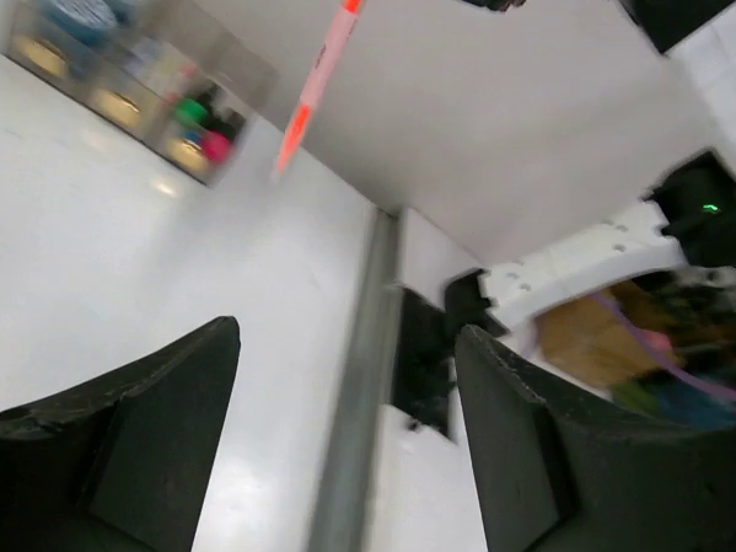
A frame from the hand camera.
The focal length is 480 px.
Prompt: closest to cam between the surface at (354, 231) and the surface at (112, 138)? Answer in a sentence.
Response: The surface at (112, 138) is the nearer one.

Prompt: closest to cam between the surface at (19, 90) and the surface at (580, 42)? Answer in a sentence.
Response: The surface at (19, 90) is the nearer one.

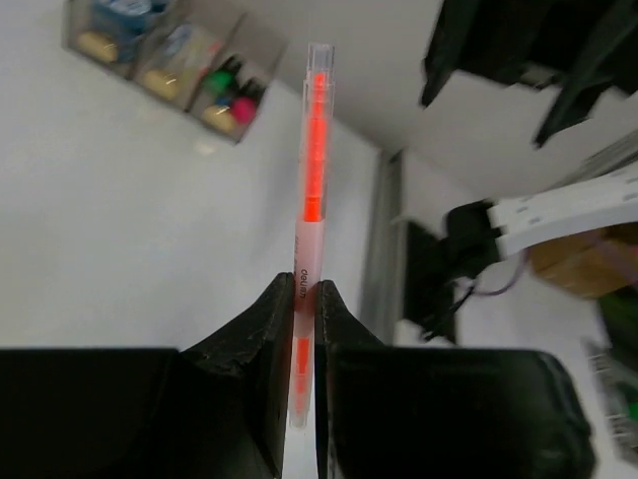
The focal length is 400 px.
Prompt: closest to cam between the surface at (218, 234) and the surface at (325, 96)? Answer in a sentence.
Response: The surface at (325, 96) is the nearer one.

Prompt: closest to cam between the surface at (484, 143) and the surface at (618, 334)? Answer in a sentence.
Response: The surface at (484, 143) is the nearer one.

